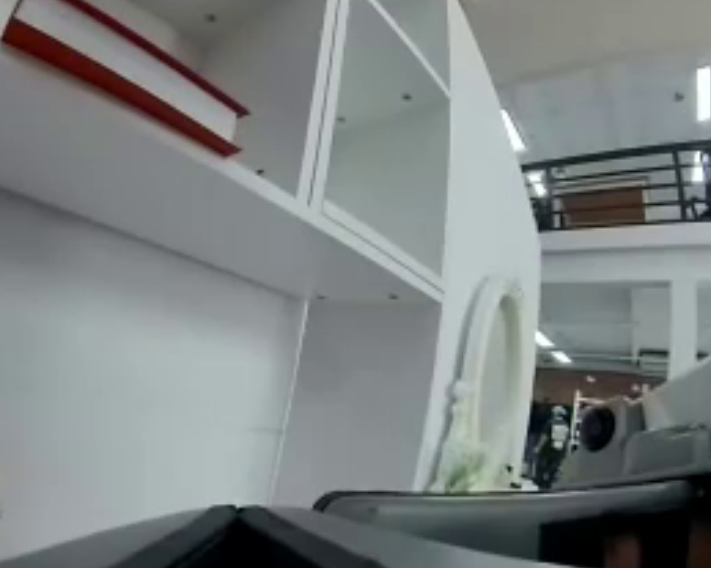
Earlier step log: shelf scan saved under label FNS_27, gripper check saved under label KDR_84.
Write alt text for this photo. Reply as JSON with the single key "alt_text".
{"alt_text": "Tilted view of a white shelving unit in a large indoor space, with a dark-railed upper level in the background."}
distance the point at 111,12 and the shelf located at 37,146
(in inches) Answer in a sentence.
Going straight from the point at 111,12 to the shelf located at 37,146 covers 12.4 inches.
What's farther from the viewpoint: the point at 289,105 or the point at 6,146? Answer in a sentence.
Looking at the point at 289,105 and the point at 6,146, the one further back is the point at 289,105.
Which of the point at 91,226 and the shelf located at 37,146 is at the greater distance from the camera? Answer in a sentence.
In terms of distance to the camera, between the point at 91,226 and the shelf located at 37,146 the larger belongs to the point at 91,226.
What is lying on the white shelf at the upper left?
A book with a red cover is lying on the shelf.
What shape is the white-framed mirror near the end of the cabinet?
Tall oval
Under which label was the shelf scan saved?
FNS_27
